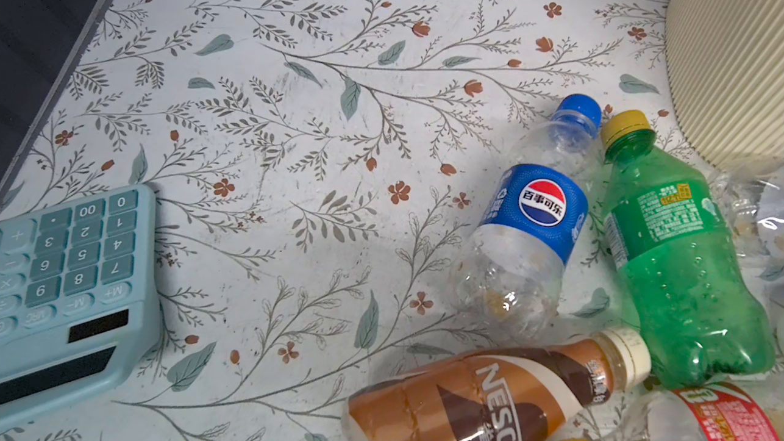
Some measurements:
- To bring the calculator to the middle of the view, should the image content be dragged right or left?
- right
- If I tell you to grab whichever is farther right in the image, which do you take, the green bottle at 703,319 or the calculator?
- the green bottle
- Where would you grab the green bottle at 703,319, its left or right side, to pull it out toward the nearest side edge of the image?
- right
